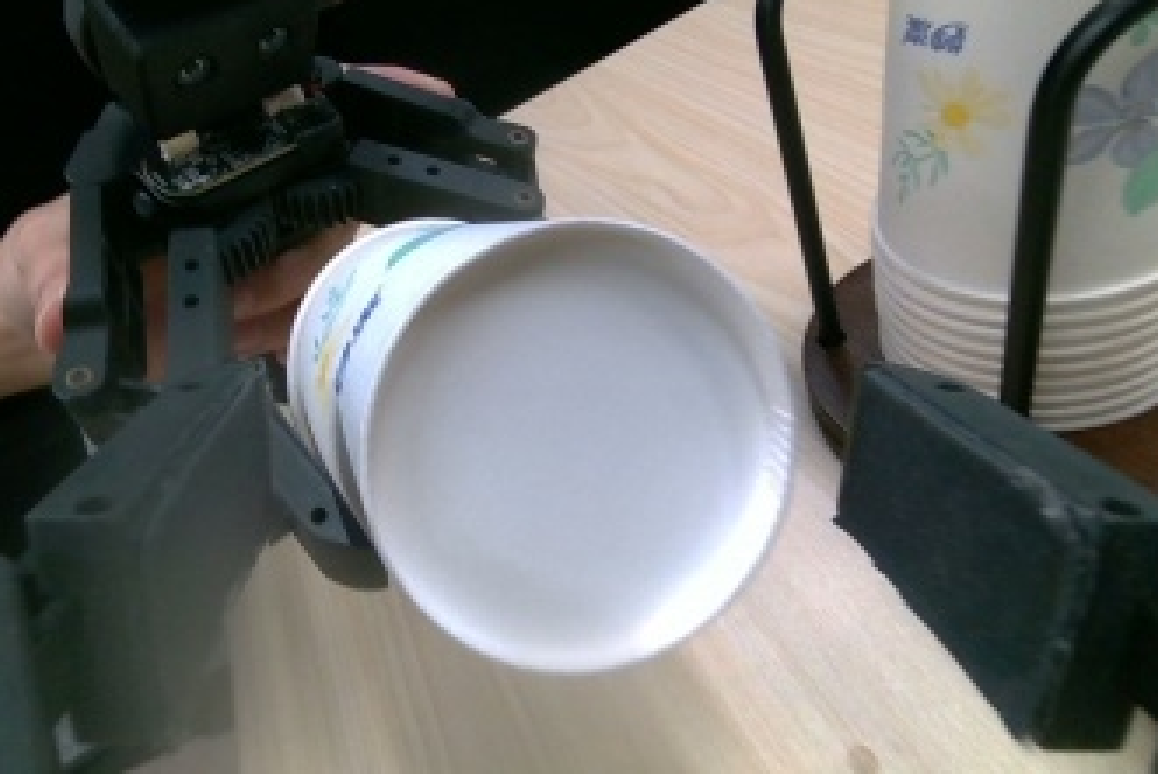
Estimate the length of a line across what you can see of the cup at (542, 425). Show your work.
Actual size ≈ 5.1 cm
Edge pixels: (542, 222), (542, 670)
Size in pixels = 670 - 222 = 448 px
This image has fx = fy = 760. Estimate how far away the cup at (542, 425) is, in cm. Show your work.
Distance from the camera = focal length × actual size / size in pixels = 760 × 5.1 / 448 = 8.7 cm
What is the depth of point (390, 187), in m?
0.184
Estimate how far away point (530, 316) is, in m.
0.087
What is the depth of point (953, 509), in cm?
7.7
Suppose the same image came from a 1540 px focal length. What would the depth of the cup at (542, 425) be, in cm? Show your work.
Distance from the camera = focal length × actual size / size in pixels = 1540 × 5.1 / 448 = 17.5 cm
